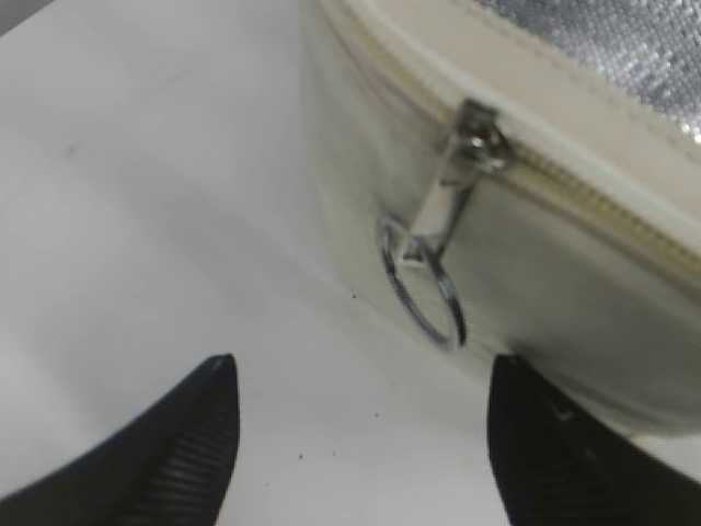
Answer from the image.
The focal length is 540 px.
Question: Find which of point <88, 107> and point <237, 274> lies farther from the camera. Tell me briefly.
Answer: It would be point <88, 107>.

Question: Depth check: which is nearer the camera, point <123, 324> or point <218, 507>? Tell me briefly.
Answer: Point <218, 507> is closest.

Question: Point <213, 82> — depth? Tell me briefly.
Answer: Roughly 23.9 centimeters from the viewpoint.

